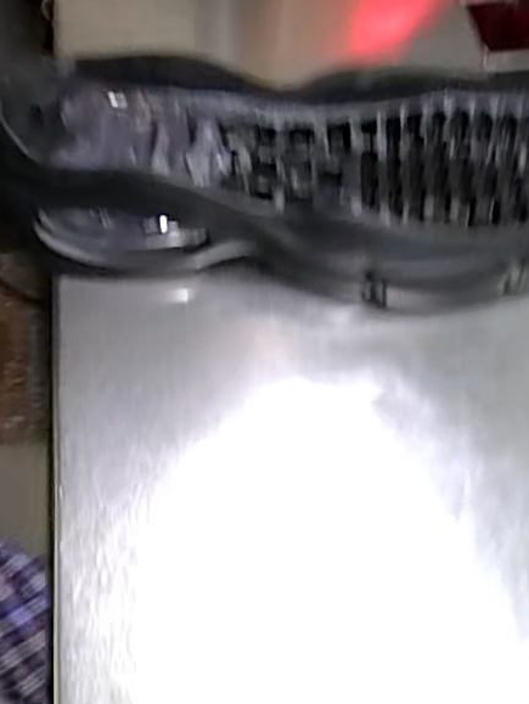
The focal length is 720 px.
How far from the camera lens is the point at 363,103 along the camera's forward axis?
1.145 feet

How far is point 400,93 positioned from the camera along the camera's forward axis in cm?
35.2

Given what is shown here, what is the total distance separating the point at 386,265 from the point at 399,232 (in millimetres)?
15

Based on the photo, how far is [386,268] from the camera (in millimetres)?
305

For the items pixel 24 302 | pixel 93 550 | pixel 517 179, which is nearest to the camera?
pixel 93 550

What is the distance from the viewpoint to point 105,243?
32.1 centimetres

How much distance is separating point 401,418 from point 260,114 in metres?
0.157

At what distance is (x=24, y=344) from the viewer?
3.630ft

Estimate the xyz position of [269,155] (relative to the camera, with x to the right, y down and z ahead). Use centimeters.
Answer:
(0.3, -9.1, 33.6)

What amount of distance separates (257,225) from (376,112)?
3.92 inches

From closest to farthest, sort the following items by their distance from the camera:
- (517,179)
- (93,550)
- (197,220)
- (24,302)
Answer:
(93,550)
(197,220)
(517,179)
(24,302)

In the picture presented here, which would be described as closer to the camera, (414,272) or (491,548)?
(491,548)

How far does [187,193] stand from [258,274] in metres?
0.053

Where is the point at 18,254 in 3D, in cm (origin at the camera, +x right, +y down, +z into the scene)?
(-39.5, -15.7, 119.4)

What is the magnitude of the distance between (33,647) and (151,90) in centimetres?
28.2

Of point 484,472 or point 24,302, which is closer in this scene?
point 484,472

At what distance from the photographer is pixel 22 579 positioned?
39.0cm

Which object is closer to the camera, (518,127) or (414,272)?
(414,272)

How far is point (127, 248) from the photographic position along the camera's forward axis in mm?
322

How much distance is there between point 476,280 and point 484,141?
0.083 meters

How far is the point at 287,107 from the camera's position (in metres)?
0.342

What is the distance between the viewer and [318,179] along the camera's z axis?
33.5 centimetres

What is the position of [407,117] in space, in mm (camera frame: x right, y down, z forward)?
(72, -117, 358)
